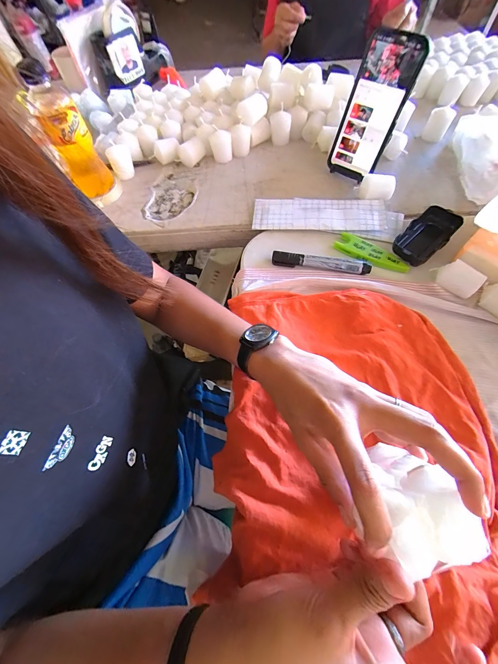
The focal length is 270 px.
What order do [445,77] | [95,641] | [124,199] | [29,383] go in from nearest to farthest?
1. [29,383]
2. [95,641]
3. [124,199]
4. [445,77]

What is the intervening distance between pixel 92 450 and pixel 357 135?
0.540 metres

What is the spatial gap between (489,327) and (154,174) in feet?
1.905

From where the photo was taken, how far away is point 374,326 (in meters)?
0.331

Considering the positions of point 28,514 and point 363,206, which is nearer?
point 28,514

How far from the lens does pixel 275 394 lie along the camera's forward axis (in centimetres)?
23.3

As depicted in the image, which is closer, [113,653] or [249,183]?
[113,653]

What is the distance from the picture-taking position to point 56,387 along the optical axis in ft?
0.623

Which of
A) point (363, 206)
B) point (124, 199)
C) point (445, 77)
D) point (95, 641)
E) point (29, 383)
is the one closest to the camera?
point (29, 383)

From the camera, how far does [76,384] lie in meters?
0.203

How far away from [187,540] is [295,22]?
116.2 cm

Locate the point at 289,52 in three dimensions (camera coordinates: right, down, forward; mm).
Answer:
(118, -824, 797)

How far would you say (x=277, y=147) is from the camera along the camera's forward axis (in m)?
0.513

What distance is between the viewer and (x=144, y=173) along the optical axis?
50.8 cm

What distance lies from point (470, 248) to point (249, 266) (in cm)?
28.7

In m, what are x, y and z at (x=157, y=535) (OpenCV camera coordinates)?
(-0.117, 0.260, 0.345)

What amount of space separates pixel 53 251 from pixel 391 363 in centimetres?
34.6

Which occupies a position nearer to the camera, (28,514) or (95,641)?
(28,514)

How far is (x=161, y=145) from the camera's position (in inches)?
19.63

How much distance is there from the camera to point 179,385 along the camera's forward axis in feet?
1.485

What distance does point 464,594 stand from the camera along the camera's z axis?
0.686ft

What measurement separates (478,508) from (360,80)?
1.688 feet

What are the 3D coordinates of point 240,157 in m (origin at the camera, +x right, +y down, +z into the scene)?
(-0.015, -0.327, 0.507)
